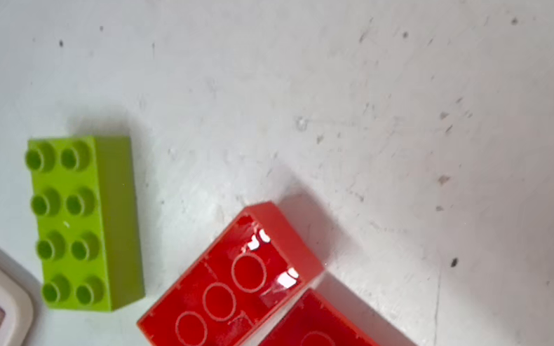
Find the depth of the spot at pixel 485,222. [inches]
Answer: About 5.9 in.
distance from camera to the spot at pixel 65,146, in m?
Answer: About 0.193 m.
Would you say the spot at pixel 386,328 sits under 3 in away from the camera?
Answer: No.
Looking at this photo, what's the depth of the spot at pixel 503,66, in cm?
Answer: About 14.7 cm.
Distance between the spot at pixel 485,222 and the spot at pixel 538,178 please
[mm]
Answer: About 22 mm.
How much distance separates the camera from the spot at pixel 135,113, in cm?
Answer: About 20.8 cm.
